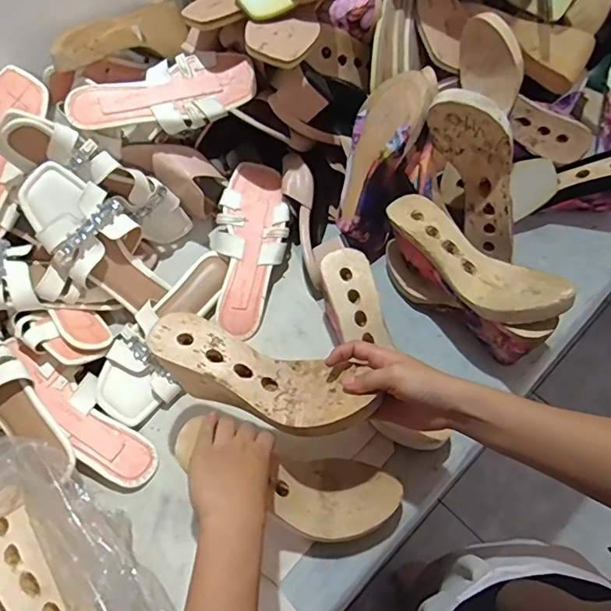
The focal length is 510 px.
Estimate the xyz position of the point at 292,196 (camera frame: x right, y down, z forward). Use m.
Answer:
(-0.017, -0.146, 0.680)

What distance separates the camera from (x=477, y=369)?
2.041 feet

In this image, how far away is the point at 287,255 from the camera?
28.19 inches

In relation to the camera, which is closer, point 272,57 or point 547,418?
point 547,418

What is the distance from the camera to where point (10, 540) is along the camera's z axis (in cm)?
44.9

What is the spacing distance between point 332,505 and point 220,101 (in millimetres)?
505

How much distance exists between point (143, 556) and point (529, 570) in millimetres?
376

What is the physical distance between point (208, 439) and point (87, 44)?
48.9cm

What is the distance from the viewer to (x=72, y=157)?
60.8 centimetres

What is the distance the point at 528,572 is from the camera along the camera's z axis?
45.2 centimetres

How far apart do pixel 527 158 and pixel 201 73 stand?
0.466m

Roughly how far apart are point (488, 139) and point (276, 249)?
0.963 ft

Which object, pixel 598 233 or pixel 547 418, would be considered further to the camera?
pixel 598 233

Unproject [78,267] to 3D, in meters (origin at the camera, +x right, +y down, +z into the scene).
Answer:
(-0.276, -0.046, 0.614)

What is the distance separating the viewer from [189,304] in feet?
2.203

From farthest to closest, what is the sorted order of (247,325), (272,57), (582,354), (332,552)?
1. (582,354)
2. (247,325)
3. (272,57)
4. (332,552)

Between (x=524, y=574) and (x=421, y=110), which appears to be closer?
(x=524, y=574)

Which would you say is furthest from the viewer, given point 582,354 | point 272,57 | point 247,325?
point 582,354

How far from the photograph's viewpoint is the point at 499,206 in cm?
64.1

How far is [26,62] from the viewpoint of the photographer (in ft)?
2.145

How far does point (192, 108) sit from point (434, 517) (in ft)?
3.353

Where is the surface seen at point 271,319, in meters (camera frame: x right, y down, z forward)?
(-0.044, 0.018, 0.655)

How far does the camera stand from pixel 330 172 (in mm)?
713
